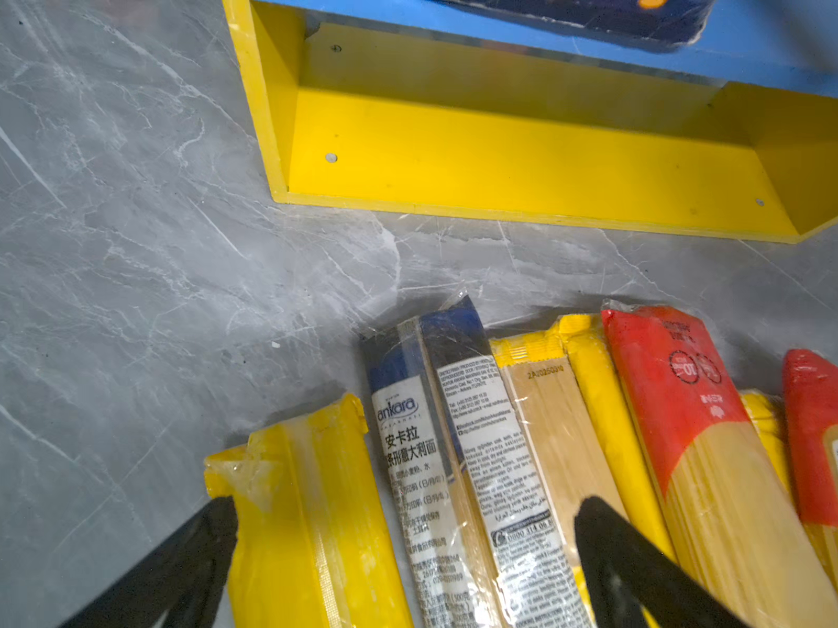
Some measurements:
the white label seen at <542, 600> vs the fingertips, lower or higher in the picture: Lower.
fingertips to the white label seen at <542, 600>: 126 millimetres.
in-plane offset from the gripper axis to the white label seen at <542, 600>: 66 millimetres right and 103 millimetres down.
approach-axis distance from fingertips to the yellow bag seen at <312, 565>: 40 millimetres.
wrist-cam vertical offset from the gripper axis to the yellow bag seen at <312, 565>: 88 millimetres down.
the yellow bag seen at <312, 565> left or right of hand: Left.
